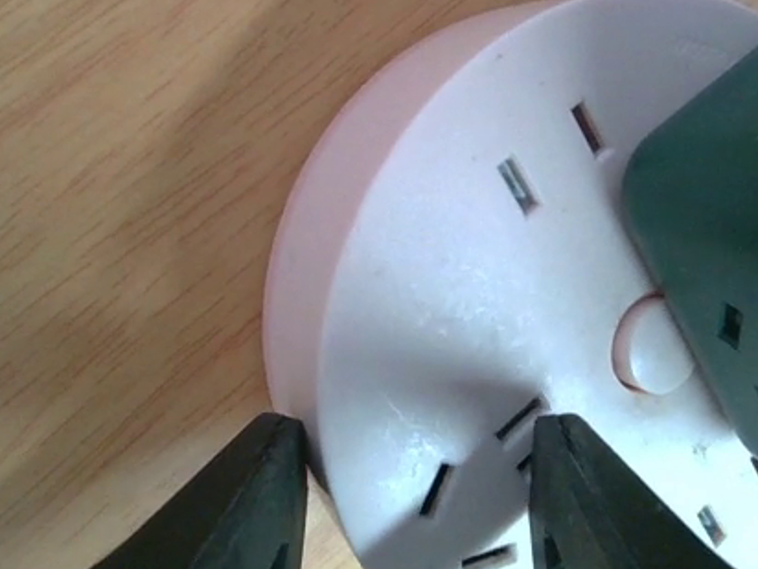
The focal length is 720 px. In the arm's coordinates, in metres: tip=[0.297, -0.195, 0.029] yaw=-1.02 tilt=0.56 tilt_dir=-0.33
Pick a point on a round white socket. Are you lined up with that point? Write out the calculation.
Round white socket: pixel (459, 277)
Spot straight below the gripper: (418, 452)
Gap right in the picture ≈ 0.004 m
Gap up in the picture ≈ 0.025 m
Picture right, in the arm's axes = (cos(yaw), sin(yaw)) = (cos(-1.02), sin(-1.02)) = (0.523, -0.852)
Picture up, in the arm's axes = (-sin(yaw), cos(yaw)) = (0.852, 0.523)
Move = gap right · picture right + gap up · picture up = 0.004 · (0.523, -0.852) + 0.025 · (0.852, 0.523) = (0.023, 0.010) m
Goal = tip + move = (0.297, -0.195) + (0.023, 0.010) = (0.320, -0.185) m
Distance to move = √(0.023² + 0.010²) = 0.025 m
Lined up (within 0.02 m)? 0.025 ≥ 0.02, so no
